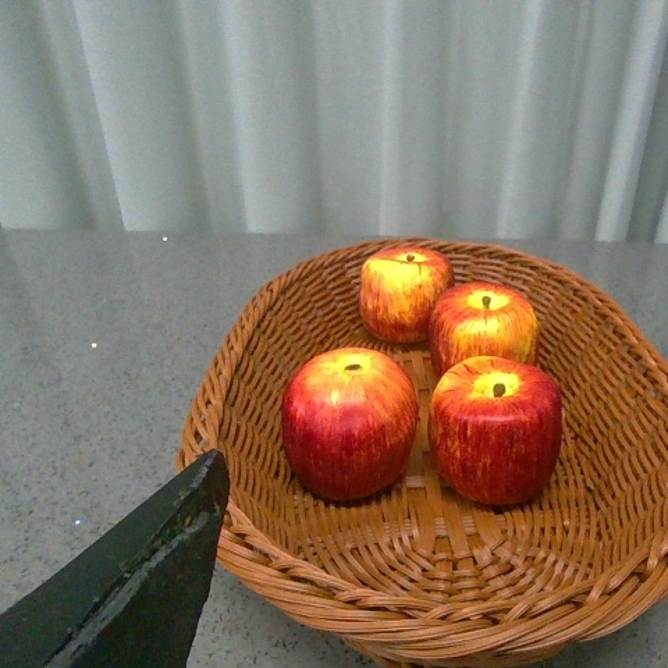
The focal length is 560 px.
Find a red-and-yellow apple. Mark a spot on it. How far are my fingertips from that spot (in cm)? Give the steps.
Where the fingertips would meet: pixel (450, 459), depth ≈ 10.2 cm
Red-and-yellow apple: pixel (478, 319), depth ≈ 32.3 cm
Forward = object depth - fingertip depth = 32.3 - 10.2 = 22.1 cm
Right of the fingertips ≈ 3.5 cm
Down from the fingertips ≈ -3.5 cm
Distance = √(forward² + right² + down²) = √(22.1² + 3.5² + (-3.5)²) = 22.6 cm
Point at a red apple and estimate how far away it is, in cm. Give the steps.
Pixel: (404, 279)
Edges: (407, 248), (407, 343)
Size in pixels = 343 - 248 = 95 px
Real size ≈ 6.9 cm
Depth = focal length × real size / size in pixels = 560 × 6.9 / 95 = 40.7 cm
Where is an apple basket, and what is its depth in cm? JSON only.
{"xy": [425, 576], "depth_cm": 23.8}
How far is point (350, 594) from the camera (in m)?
0.172
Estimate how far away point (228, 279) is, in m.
0.551
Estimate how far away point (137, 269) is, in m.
0.569
